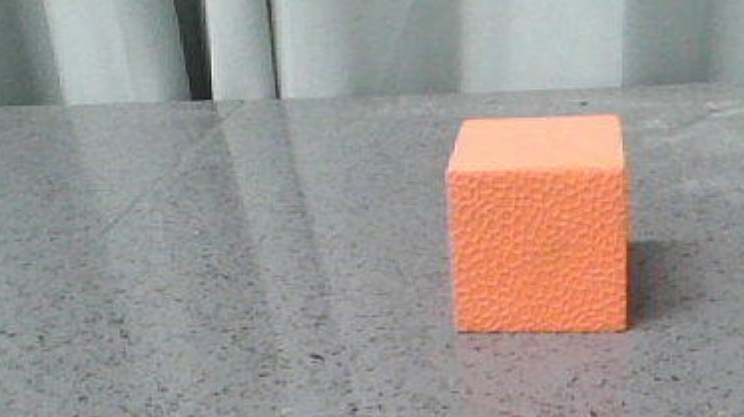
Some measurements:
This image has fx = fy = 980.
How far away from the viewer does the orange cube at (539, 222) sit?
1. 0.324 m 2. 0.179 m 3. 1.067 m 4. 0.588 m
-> 1.
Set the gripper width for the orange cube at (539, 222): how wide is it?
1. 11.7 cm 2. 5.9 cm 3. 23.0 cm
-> 2.
